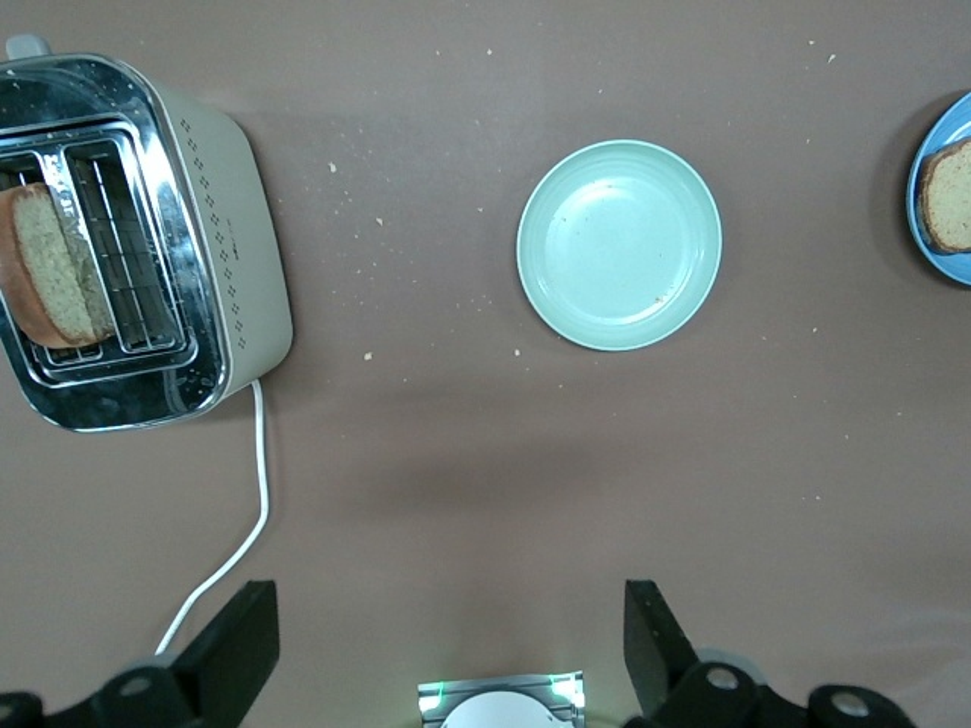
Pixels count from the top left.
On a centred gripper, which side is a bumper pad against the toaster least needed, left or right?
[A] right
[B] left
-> A
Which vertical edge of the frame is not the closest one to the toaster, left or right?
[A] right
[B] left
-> A
